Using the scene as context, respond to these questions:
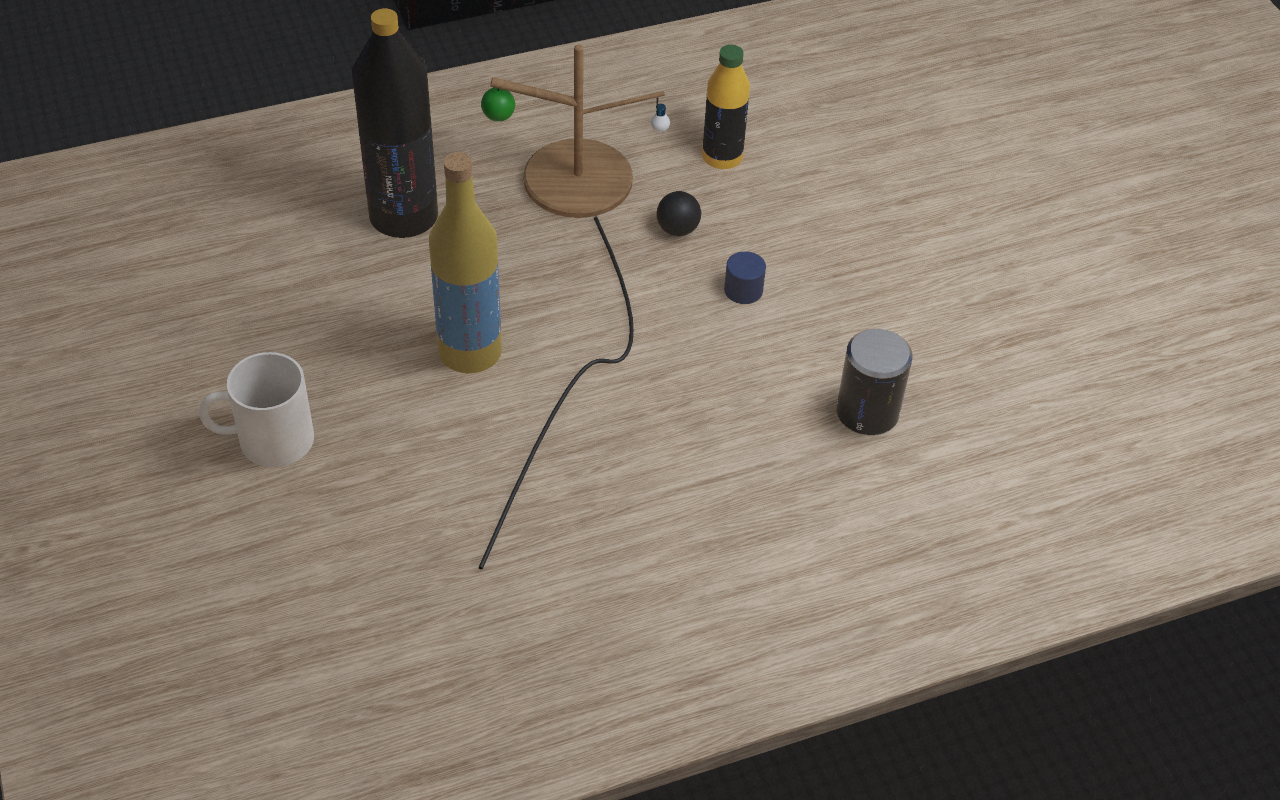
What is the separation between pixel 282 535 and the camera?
1930 mm

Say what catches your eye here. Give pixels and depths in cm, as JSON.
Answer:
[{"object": "bulb", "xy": [660, 119], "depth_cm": 221.6}, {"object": "ball", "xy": [678, 213], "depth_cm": 220.3}]

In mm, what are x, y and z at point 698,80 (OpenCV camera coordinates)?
(81, -441, 2443)

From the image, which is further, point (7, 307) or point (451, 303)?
point (7, 307)

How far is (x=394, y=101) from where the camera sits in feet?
6.756

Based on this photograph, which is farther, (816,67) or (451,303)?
(816,67)

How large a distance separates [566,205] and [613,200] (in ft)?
0.200

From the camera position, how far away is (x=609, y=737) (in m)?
1.783

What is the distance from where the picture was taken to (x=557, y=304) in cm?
216.4

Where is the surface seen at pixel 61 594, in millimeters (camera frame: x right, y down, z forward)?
(-613, 206, 1873)

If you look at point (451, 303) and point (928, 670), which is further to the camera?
point (451, 303)

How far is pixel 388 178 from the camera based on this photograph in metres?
2.152

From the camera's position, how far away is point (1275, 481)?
2021 mm

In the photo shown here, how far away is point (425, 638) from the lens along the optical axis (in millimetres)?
1852

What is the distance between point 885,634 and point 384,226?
0.822 meters

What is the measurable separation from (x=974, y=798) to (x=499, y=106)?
4.162 ft

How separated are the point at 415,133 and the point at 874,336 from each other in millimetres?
598

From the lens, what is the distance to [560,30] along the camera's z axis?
12.469 feet
